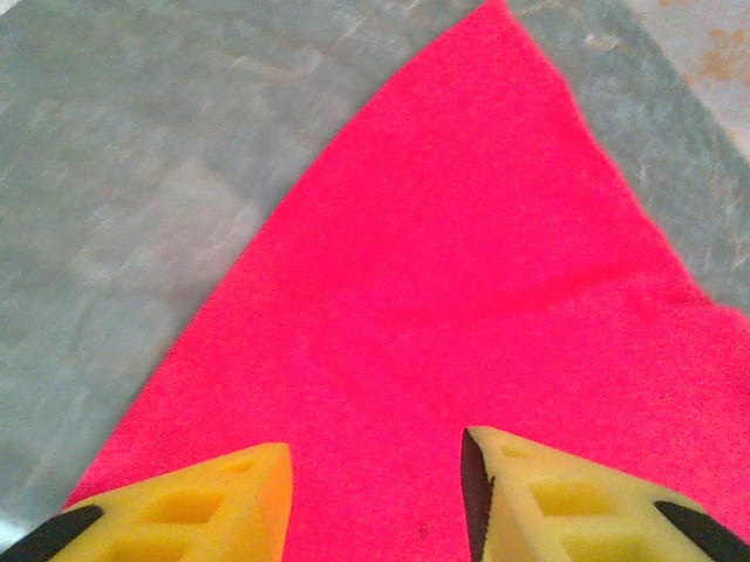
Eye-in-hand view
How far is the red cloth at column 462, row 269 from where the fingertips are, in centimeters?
about 23.4 cm
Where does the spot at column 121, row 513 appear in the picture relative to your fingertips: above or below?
below
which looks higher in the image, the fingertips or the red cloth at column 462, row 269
the red cloth at column 462, row 269
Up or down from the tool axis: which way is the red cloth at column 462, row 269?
down
